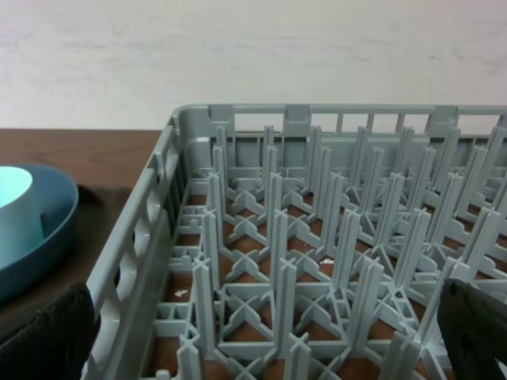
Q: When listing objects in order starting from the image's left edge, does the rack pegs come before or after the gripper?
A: After
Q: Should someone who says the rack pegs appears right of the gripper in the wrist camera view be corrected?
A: No
